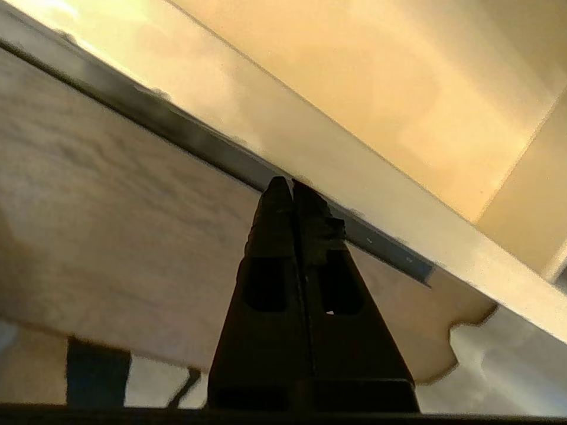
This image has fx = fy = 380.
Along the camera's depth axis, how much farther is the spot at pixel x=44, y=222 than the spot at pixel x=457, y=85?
184 mm.

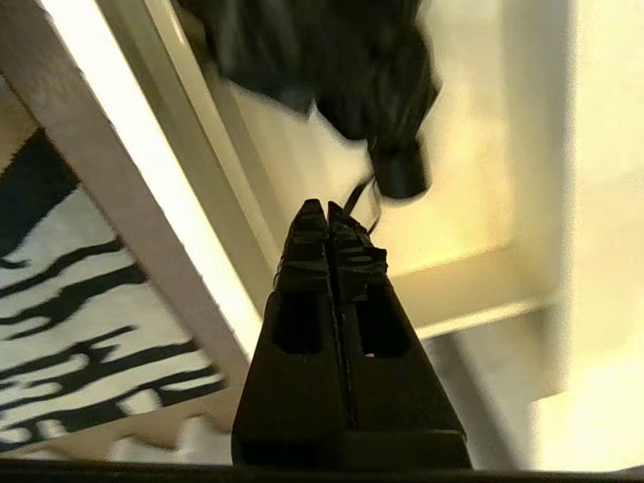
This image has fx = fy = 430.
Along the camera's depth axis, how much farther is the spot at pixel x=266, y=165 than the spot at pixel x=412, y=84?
72 mm.

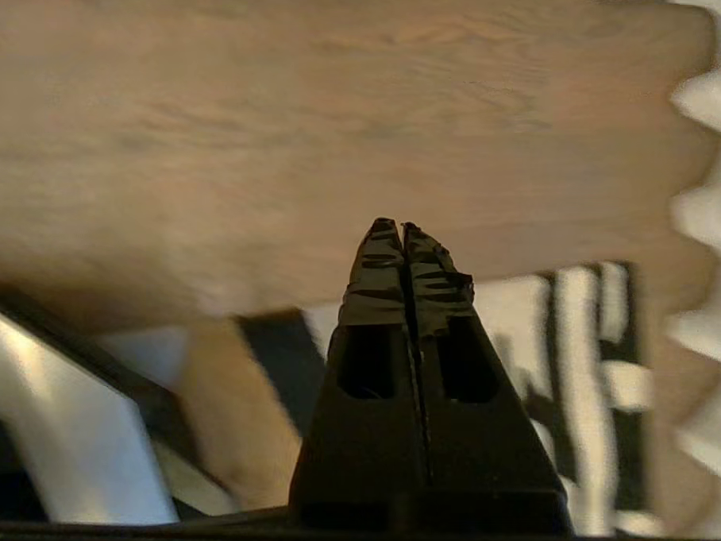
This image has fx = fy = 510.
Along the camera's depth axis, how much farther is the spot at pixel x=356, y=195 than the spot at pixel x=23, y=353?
287 mm.

